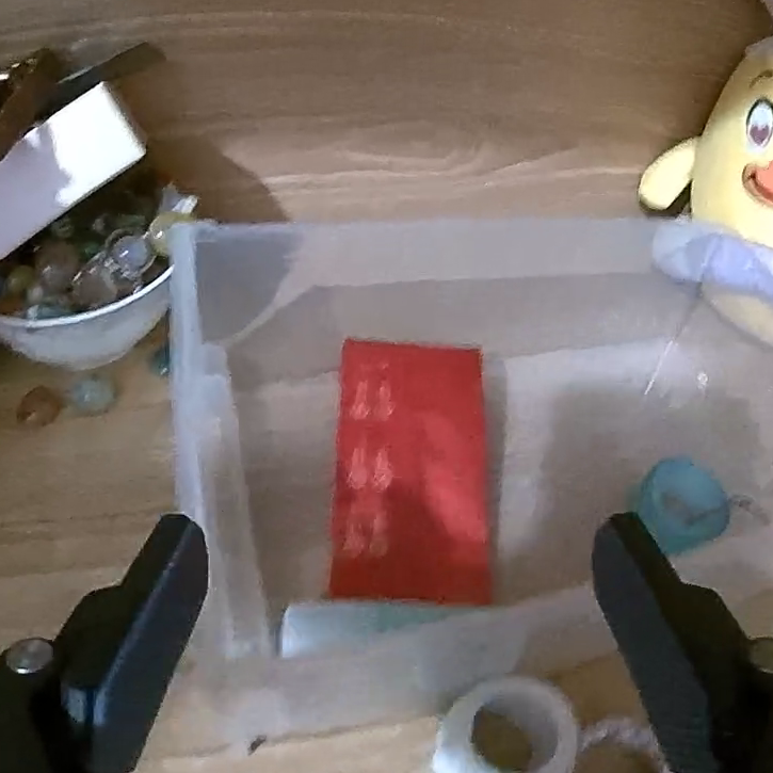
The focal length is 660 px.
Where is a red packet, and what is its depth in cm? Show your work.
Location: (411, 478)
Endpoints: (333, 476), (490, 482)
Size in pixels = sqrt((490 - 333)**2 + (482 - 476)**2) = 157 px
Real size ~ 5.6 cm
Depth = focal length * real size / size in pixels = 660 * 5.6 / 157 = 23.5 cm
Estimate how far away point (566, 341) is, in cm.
31.8
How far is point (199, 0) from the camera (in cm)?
25.2
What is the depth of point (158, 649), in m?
0.083
